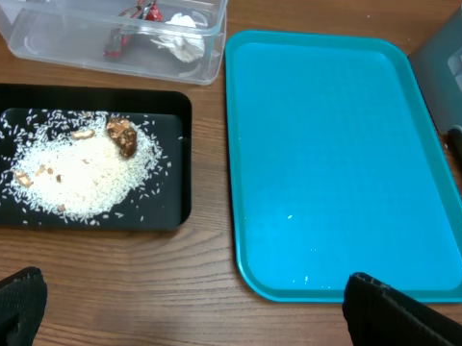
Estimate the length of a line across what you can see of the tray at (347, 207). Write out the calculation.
Actual size ≈ 30.3 cm
Edge pixels: (230, 166), (448, 166)
Size in the image = 448 − 230 = 218 px
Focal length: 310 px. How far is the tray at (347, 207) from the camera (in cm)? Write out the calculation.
Depth = focal length × actual size ÷ size in the image = 310 × 30.3 ÷ 218 = 43.1 cm
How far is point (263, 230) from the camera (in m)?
0.381
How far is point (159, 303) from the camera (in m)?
0.339
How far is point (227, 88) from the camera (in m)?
0.455
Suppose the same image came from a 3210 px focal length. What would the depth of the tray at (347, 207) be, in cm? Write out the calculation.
Depth = focal length × actual size ÷ size in the image = 3210 × 30.3 ÷ 218 = 446.2 cm
